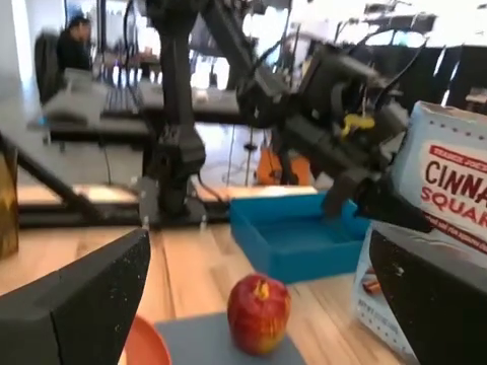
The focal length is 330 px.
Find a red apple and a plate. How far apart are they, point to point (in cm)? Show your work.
Red apple: pixel (259, 307), depth ≈ 34.7 cm
Plate: pixel (146, 339), depth ≈ 35.2 cm
Gap in the image plane ≈ 12.6 cm
Depth gap = 35.2 − 34.7 = 0.5 cm
Total distance = √(gap in the image plane² + depth gap²) = √(12.6² + 0.5²) = 12.6 cm
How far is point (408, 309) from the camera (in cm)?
8.7
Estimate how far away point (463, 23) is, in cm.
454.3
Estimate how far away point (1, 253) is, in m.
0.478
